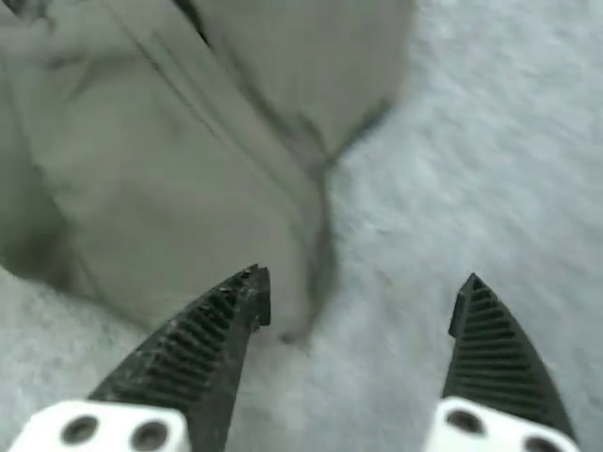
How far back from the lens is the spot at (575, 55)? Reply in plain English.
Approximately 177mm.
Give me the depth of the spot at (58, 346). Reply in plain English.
Estimated at 205mm.
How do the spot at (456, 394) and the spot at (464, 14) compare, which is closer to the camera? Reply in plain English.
The spot at (456, 394) is nearer.
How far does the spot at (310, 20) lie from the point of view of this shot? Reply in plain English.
Looks like 179mm.
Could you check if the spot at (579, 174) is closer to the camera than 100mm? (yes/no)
No.
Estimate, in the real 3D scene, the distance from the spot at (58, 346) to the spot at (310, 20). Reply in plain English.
The distance is about 189mm.
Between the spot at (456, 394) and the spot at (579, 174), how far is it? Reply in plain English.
roughly 143mm
